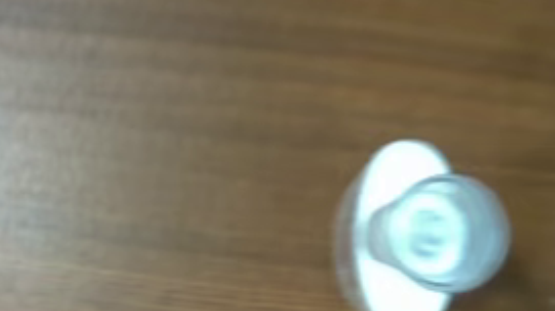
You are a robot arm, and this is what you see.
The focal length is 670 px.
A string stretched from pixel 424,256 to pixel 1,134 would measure 0.210 metres.
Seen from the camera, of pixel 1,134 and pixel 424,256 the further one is pixel 1,134.
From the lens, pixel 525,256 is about 0.292 metres away.
